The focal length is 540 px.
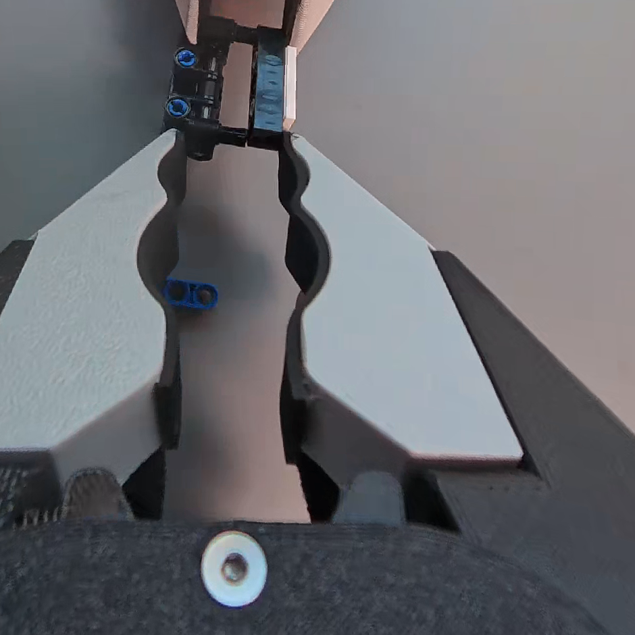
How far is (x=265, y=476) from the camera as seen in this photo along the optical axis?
16.6 centimetres

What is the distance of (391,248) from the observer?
96 mm

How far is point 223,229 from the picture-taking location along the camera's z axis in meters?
0.165

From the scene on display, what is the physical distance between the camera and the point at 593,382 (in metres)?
0.211

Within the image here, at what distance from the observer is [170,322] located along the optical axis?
0.080 meters

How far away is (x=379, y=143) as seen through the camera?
0.620ft

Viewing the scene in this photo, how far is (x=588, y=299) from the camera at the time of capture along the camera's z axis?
21.5 cm

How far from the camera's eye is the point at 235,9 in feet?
0.564

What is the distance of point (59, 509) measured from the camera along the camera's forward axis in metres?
0.069
